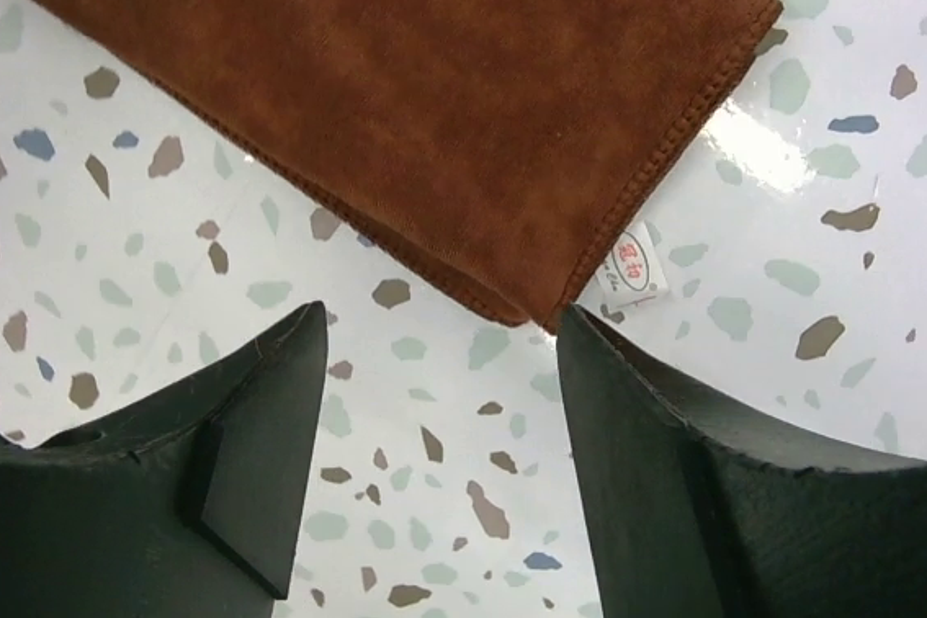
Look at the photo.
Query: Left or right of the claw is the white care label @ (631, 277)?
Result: Right
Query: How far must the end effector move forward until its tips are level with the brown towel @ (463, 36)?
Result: ~11.5 centimeters
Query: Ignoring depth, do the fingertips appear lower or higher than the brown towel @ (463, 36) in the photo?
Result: Lower
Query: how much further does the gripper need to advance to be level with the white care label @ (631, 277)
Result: ~6.7 centimeters
